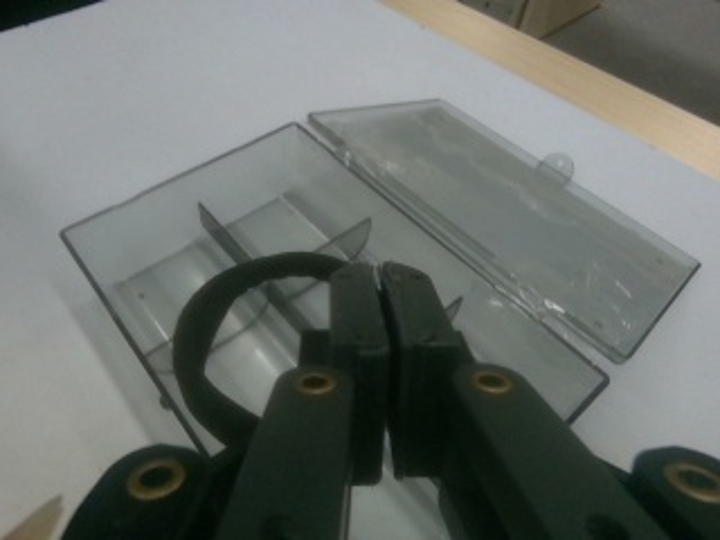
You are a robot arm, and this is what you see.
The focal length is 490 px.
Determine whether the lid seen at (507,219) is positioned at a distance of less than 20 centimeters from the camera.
No

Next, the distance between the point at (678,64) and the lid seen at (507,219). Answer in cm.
176 centimeters or so.

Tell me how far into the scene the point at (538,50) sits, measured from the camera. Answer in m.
0.42 meters, roughly.

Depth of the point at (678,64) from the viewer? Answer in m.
Looks like 1.62 meters.

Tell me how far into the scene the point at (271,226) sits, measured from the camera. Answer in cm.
26 centimeters or so.

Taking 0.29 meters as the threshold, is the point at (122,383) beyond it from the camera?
No

